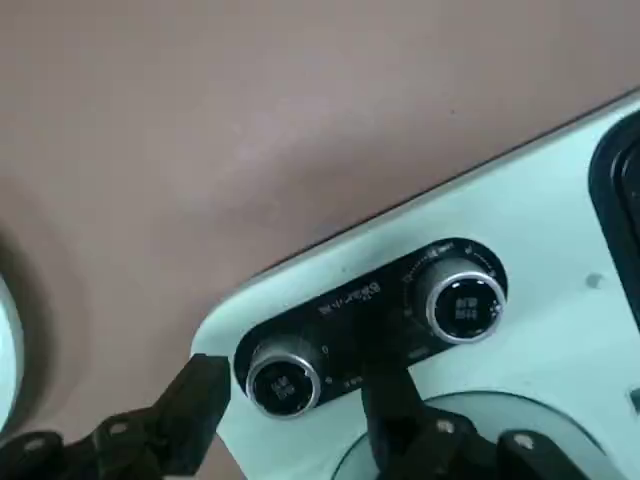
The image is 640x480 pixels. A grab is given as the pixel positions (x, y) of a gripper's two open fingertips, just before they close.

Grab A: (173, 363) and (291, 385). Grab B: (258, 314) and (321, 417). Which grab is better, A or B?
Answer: B

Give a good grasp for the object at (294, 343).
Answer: [[228, 357], [347, 380]]

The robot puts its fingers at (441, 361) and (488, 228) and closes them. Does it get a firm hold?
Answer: Yes

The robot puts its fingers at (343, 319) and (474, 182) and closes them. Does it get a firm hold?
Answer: No

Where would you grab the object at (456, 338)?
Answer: [[400, 339], [501, 253]]

